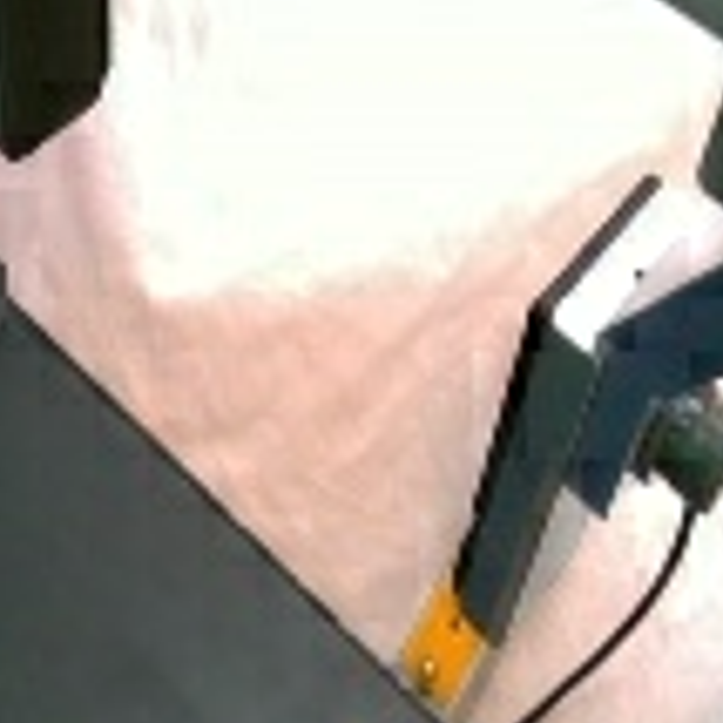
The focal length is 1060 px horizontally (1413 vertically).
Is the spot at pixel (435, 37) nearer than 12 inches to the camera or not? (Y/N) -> N
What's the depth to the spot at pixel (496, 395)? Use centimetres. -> ~62.1 centimetres
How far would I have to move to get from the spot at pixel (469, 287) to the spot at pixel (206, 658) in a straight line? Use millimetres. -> ~228 millimetres
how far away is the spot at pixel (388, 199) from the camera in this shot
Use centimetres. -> ~65.7 centimetres
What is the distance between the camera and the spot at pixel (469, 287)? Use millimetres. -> ~631 millimetres
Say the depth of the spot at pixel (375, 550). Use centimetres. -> ~62.9 centimetres
